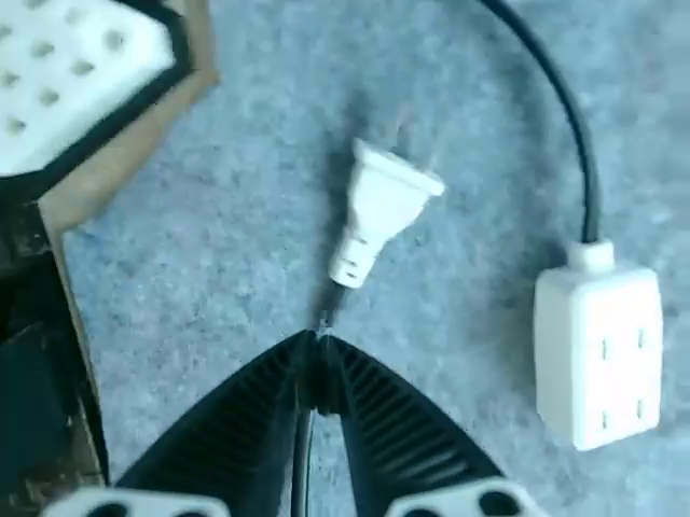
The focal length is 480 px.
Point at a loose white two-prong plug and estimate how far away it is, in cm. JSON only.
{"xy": [383, 206], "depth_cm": 12.7}
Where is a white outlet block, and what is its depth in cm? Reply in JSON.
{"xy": [598, 349], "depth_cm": 12.9}
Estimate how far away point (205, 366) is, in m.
0.146
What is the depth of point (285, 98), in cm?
12.6
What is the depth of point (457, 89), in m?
0.127
